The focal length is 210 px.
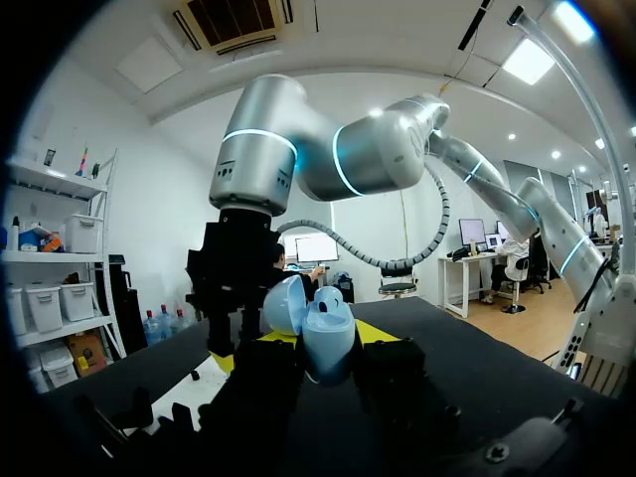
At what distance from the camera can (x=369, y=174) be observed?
0.228 metres

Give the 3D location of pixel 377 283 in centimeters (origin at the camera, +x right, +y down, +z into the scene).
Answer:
(68.1, 56.8, 281.1)

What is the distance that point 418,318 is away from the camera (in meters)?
0.442

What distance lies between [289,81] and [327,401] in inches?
15.71

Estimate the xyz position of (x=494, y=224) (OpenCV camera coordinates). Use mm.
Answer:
(2682, -301, 2583)

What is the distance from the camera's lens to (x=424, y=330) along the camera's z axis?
36.4cm

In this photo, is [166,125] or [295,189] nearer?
[166,125]

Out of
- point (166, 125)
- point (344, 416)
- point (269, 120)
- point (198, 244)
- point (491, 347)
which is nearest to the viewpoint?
point (344, 416)

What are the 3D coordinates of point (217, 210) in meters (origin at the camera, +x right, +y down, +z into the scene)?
(-1.784, -0.524, 3.011)

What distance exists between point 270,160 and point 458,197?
10.333 feet

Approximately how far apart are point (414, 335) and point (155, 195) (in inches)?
102.41

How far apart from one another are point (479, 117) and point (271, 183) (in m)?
2.962

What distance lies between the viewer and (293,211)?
297.9 cm

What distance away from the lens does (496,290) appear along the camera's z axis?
201.9 cm

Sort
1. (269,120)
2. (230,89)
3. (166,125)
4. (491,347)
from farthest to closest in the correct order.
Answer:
(166,125)
(230,89)
(491,347)
(269,120)

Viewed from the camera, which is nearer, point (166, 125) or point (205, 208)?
point (166, 125)

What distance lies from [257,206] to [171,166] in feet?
8.917

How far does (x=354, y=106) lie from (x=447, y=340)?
7.755 ft

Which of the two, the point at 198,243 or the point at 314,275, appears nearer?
the point at 314,275

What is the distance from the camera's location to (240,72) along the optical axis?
4.194 feet

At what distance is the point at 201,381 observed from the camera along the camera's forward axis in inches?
8.00

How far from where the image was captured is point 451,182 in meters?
2.604

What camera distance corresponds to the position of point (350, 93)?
68.03 inches
